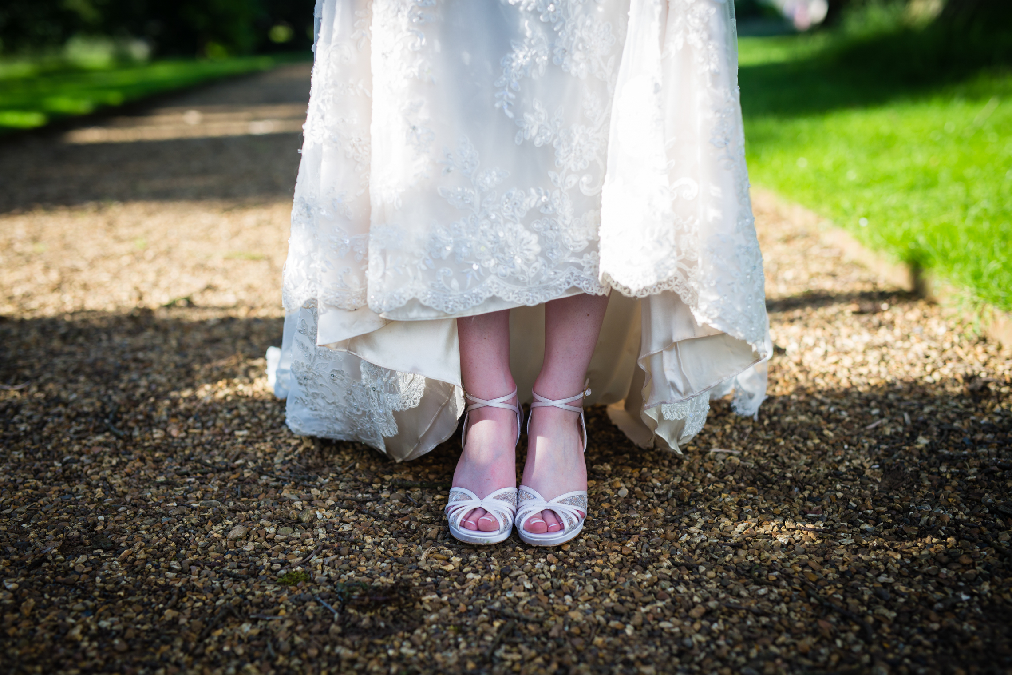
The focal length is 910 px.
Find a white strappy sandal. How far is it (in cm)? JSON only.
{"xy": [559, 503], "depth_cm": 113.4}
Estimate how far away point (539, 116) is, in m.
1.059
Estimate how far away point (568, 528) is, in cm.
110.9
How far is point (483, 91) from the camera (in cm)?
105.4
